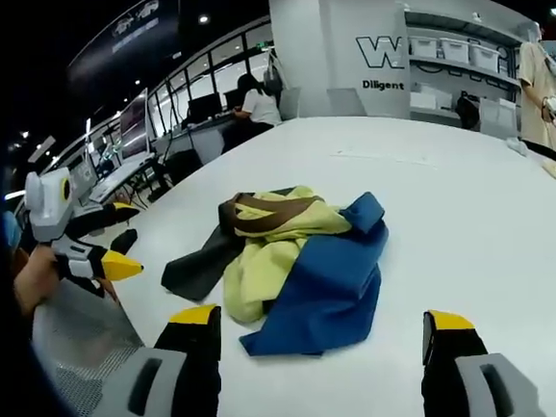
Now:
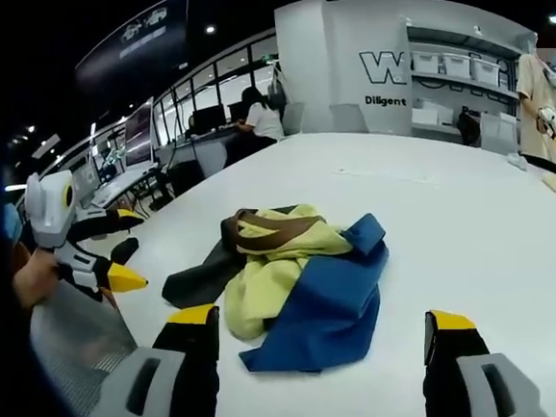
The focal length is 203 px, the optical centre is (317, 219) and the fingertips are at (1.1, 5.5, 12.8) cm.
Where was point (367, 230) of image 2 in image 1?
[366, 209]
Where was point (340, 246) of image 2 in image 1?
[339, 225]
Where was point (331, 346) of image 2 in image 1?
[332, 327]
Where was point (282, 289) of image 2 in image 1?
[281, 270]
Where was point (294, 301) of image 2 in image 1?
[294, 282]
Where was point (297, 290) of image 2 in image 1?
[296, 271]
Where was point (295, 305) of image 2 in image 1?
[295, 286]
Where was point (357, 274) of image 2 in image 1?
[356, 253]
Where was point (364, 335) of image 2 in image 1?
[365, 316]
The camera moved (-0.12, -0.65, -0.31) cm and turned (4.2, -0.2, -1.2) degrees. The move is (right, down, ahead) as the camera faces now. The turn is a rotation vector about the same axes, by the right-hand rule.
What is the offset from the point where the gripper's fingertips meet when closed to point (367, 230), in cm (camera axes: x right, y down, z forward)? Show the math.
Match in image 1: (366, 209)
Lens distortion: small
With the camera's turn undone = (366, 209) rotated by (-4.2, 0.2, 1.2) degrees = (367, 225)
Parallax in y = 225 − 230 = -5 px, too small to triangulate
Estimated depth ≈ 22.7 cm
Right of the camera = (x − centre x) × depth ÷ focal length = (367 − 317) × 22.7 ÷ 203 = 5.6 cm
Down from the camera = (y − centre y) × depth ÷ focal length = (230 − 219) × 22.7 ÷ 203 = 1.2 cm
From the fingertips = (right, down, depth) − fingertips = (5.6, 1.2, 22.7) − (1.1, 5.5, 12.8) = (4.5, -4.3, 9.9) cm
Would the fingertips close on that exact spot? no
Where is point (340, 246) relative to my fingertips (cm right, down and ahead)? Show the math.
Match in image 1: (339, 225)
Lens distortion: small
With the camera's turn undone = (339, 225) rotated by (-4.2, 0.2, 1.2) degrees = (340, 240)
Parallax in y = 240 − 246 = -6 px, too small to triangulate
Estimated depth ≈ 22.3 cm
Right of the camera = (x − centre x) × depth ÷ focal length = (340 − 317) × 22.3 ÷ 203 = 2.5 cm
Down from the camera = (y − centre y) × depth ÷ focal length = (246 − 219) × 22.3 ÷ 203 = 3.0 cm
From the fingertips = (right, down, depth) − fingertips = (2.5, 3.0, 22.3) − (1.1, 5.5, 12.8) = (1.4, -2.5, 9.5) cm
Would the fingertips close on that exact spot? no
